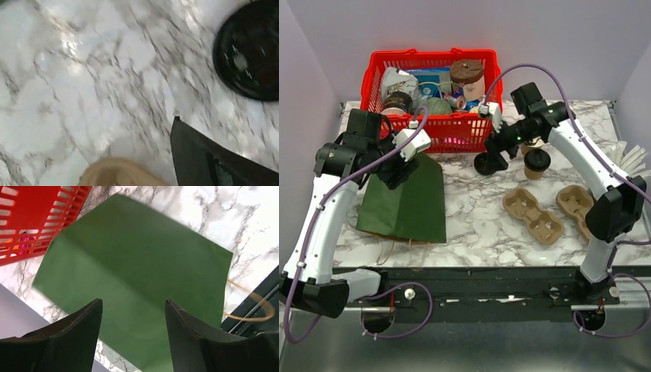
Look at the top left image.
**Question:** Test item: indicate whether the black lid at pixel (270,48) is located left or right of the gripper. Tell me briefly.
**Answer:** right

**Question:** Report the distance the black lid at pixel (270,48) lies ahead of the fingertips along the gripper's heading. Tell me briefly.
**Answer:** Looks like 138 millimetres.

